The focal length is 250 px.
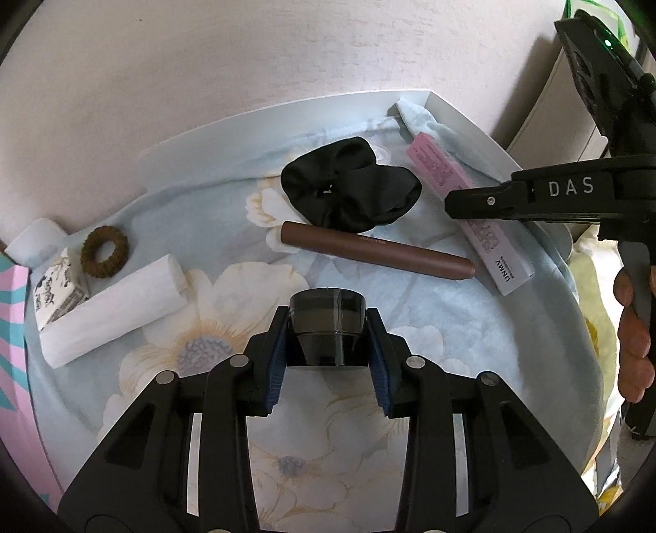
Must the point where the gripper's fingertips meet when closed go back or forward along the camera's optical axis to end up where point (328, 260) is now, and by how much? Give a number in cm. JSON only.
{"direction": "forward", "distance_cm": 3.1}

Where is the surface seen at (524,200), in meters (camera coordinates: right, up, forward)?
(0.120, 0.042, 0.115)

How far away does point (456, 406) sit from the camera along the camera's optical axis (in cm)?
6.3

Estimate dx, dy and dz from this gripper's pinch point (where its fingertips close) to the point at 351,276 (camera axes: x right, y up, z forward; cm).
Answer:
(1.6, 3.0, 2.7)

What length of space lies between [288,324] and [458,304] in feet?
0.38

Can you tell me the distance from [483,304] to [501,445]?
134 mm

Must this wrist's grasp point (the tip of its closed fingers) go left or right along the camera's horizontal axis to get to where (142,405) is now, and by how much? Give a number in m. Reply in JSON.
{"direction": "left", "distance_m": 0.055}

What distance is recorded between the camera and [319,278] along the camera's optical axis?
15.5cm

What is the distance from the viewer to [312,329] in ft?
0.33

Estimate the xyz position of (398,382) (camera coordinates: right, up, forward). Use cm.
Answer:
(2.2, -3.5, 7.1)

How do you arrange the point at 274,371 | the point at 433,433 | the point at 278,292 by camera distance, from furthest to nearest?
the point at 278,292, the point at 274,371, the point at 433,433

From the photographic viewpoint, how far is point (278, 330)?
96 mm

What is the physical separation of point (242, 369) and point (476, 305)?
0.15 meters

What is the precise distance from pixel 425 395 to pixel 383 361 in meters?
0.02

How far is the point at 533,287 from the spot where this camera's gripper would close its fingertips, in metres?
0.18

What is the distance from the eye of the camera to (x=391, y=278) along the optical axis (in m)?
0.16

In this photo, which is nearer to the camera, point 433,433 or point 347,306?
point 433,433

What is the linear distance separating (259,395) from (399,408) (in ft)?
0.14

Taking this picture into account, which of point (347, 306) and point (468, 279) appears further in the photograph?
point (468, 279)

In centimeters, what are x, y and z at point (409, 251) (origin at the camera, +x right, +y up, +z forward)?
(5.1, 1.1, 15.0)

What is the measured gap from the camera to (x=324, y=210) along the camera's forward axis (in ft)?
0.52

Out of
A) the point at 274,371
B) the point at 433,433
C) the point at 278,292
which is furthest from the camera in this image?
the point at 278,292

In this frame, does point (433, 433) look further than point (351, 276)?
No

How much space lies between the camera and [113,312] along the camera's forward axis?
11.2 centimetres

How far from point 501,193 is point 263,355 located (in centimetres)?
15.9

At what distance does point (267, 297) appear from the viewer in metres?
0.15

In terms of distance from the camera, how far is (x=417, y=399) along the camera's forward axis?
62 mm
